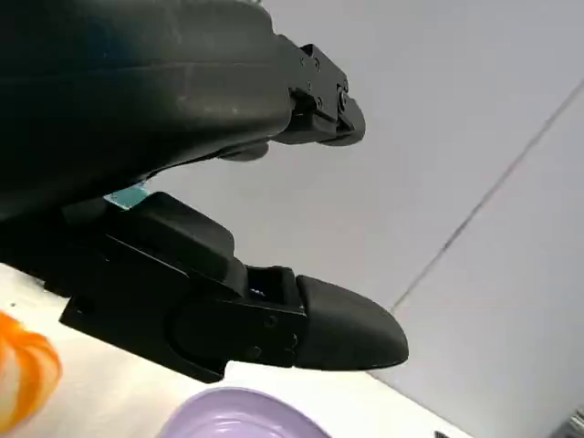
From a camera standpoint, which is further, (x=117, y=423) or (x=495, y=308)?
(x=495, y=308)

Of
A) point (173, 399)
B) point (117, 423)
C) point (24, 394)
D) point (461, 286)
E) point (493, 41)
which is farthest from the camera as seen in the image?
point (461, 286)

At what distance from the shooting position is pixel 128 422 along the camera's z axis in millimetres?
238

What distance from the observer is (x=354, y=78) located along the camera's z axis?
448mm

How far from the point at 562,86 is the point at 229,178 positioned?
0.45m

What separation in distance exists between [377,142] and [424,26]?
149 millimetres

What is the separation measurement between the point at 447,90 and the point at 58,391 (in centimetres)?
49.5

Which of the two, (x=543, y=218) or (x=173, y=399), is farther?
(x=543, y=218)

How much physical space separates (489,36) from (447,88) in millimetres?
77

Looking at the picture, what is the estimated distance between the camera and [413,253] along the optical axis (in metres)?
0.51

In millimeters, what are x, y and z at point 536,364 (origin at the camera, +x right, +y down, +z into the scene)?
(377, 228, 559)

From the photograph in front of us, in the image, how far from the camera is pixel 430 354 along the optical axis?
55.2 cm

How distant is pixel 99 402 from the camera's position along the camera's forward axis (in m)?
0.24

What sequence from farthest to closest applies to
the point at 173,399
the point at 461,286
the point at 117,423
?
1. the point at 461,286
2. the point at 173,399
3. the point at 117,423

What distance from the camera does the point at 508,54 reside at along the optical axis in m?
0.44

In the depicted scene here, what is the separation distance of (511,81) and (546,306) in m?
0.33

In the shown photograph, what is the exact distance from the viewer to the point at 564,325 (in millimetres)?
540

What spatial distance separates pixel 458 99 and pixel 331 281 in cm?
29.5

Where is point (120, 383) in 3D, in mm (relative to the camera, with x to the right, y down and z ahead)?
(-130, 121, 263)

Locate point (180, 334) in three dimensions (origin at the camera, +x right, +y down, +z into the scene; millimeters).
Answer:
(-30, 30, 93)

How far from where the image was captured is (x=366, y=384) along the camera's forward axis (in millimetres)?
529

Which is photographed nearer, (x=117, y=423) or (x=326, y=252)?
(x=117, y=423)

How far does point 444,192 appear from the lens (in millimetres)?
486
